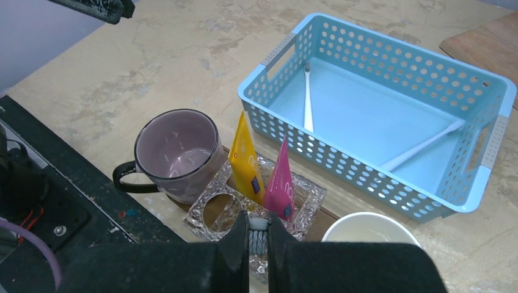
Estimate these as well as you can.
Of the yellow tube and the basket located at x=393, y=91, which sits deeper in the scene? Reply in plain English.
Of the yellow tube and the basket located at x=393, y=91, the more distant from the viewpoint is the basket.
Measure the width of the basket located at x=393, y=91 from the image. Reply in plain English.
The breadth of the basket located at x=393, y=91 is about 299 millimeters.
